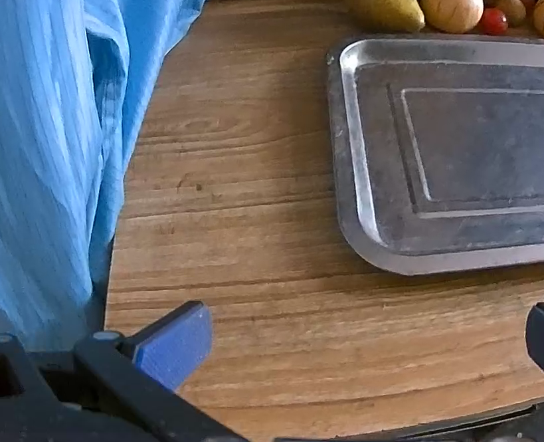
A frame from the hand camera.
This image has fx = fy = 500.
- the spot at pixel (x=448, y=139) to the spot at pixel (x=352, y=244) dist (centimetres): 10
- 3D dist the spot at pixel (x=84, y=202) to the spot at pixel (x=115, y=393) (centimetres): 19
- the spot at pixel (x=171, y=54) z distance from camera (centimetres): 38
